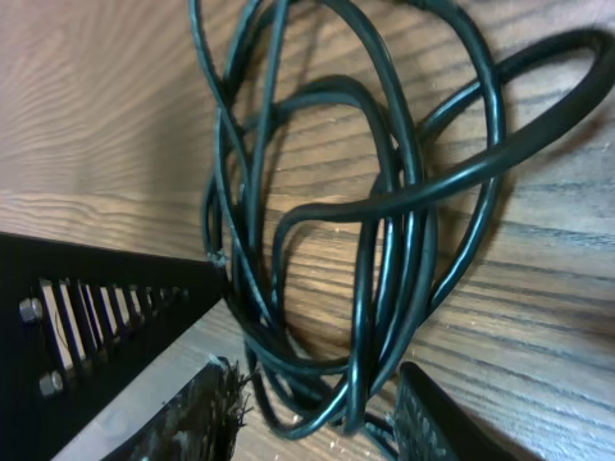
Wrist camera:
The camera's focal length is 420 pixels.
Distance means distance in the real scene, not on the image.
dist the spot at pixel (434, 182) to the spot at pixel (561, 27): 0.051 metres.
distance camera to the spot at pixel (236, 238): 0.171 metres.
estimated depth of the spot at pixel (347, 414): 0.118 metres.
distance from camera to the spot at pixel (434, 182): 0.087 metres.
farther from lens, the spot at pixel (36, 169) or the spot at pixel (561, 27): The spot at pixel (36, 169).
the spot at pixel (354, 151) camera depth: 0.141 metres.
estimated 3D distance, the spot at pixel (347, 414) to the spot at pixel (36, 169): 0.386 metres.
